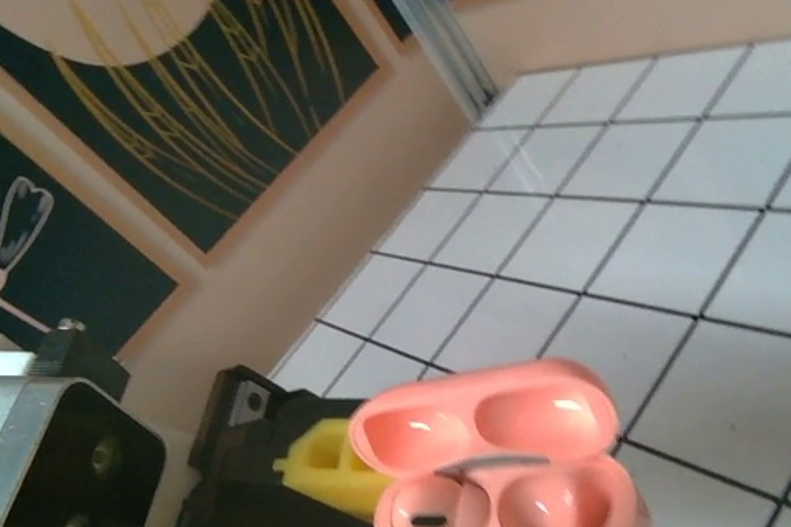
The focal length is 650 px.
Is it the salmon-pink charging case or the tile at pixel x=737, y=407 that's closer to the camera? the salmon-pink charging case
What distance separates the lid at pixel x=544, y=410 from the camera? 5.3 inches
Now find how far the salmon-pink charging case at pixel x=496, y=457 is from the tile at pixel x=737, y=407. 11.2 inches
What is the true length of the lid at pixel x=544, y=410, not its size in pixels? 2.3 inches
